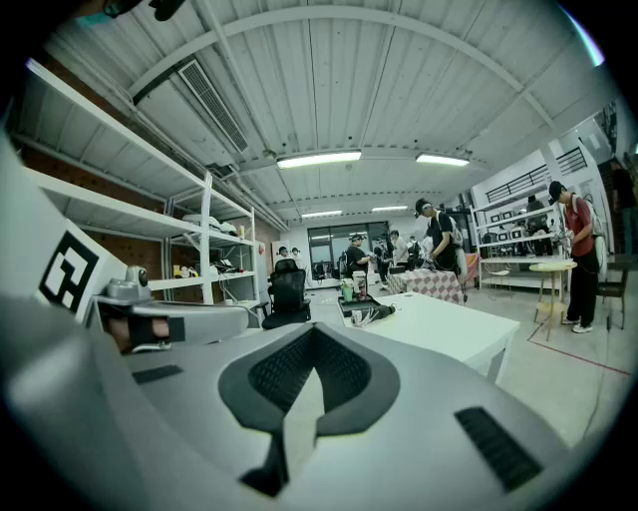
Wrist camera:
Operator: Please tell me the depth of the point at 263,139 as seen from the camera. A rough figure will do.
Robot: 186 centimeters
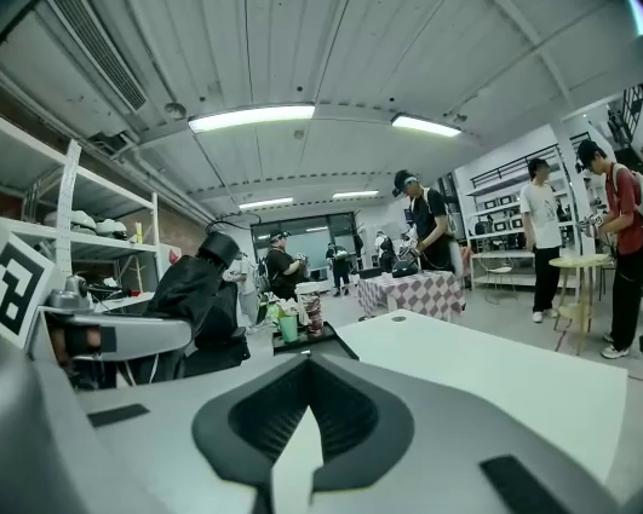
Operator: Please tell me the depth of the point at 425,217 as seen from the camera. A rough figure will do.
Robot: 156 centimeters
